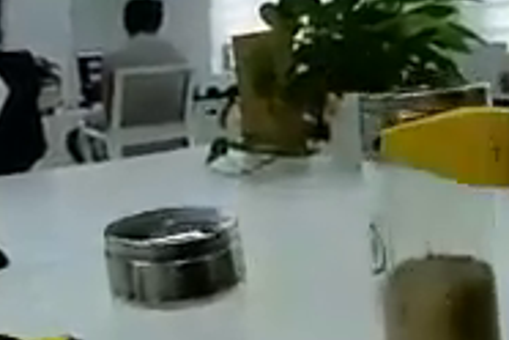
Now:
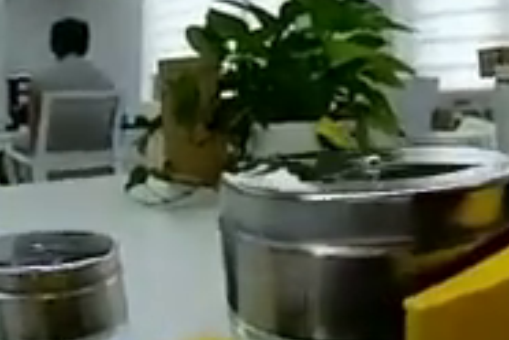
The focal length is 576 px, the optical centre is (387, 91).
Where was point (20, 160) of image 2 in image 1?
[95, 136]
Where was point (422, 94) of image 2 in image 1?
[491, 59]
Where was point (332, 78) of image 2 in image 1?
[404, 48]
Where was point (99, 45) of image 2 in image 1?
[171, 21]
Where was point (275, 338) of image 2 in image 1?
moved
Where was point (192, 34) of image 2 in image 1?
[266, 10]
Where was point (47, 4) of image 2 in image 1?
out of view
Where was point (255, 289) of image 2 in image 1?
moved
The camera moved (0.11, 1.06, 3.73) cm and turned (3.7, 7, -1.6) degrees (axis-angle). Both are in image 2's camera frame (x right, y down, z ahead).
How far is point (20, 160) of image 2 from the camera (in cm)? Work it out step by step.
Same point in image 1: (95, 136)
Lens distortion: too large to triangulate
Depth ~ 222.6 cm
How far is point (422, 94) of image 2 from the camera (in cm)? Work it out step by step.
Same point in image 1: (491, 59)
Lens distortion: small
With the camera's turn undone = (491, 59) rotated by (-3.7, -7, 1.6) degrees = (420, 98)
Shift in y = 98 - 94 = 4 px, too small to triangulate
Depth ~ 147.5 cm
